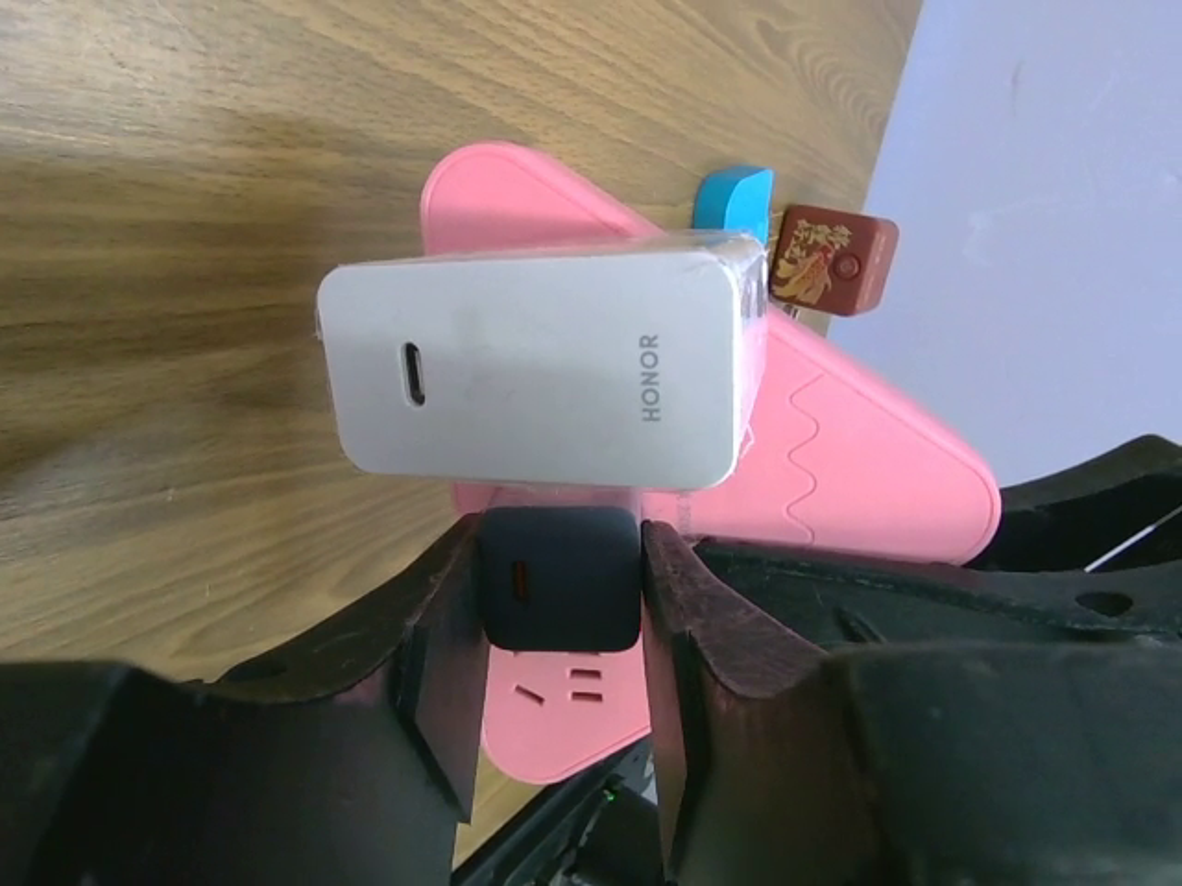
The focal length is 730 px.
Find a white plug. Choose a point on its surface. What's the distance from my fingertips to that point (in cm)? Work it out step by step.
Where the fingertips would meet: pixel (567, 532), depth: about 14.9 cm
White plug: pixel (593, 364), depth: about 8.8 cm
Forward = object depth - fingertip depth = 8.8 - 14.9 = -6.1 cm
Right of the fingertips: about 0.6 cm
Down from the fingertips: about -2.7 cm
Distance = sqrt(forward^2 + right^2 + down^2) = sqrt((-6.1)^2 + 0.6^2 + (-2.7)^2) = 6.7 cm
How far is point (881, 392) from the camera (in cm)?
13.9
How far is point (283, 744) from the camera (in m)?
0.050
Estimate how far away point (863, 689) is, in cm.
3.5
